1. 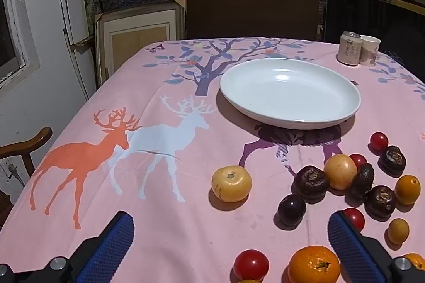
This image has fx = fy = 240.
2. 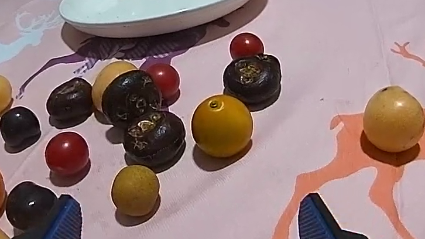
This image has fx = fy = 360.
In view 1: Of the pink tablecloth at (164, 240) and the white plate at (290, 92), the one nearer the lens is the pink tablecloth.
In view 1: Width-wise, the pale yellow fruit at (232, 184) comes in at 1.7 inches.
